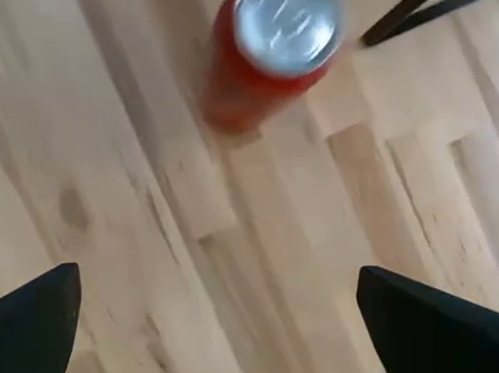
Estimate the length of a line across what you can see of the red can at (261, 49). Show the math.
Real size ≈ 5.7 cm
Edges: (213, 42), (329, 61)
Size in pixels = √((329 − 213)² + (61 − 42)²) = 118 px
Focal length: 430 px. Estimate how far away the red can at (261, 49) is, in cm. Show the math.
Depth = focal length × real size / size in pixels = 430 × 5.7 / 118 = 20.8 cm
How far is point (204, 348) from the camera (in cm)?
32.0
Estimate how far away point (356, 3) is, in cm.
33.2
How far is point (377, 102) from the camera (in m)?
0.332
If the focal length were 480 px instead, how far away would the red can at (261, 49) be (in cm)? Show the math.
Depth = focal length × real size / size in pixels = 480 × 5.7 / 118 = 23.2 cm
